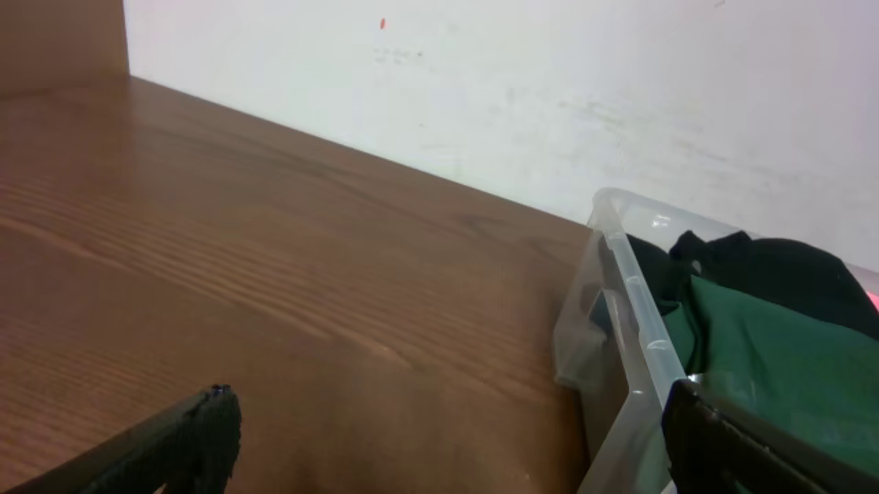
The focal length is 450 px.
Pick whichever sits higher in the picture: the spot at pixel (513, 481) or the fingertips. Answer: the fingertips
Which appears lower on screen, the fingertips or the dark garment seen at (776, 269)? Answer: the fingertips
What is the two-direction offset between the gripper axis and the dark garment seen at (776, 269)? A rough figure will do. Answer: 9 inches right, 3 inches down
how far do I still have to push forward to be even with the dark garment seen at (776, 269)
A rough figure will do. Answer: 8 inches
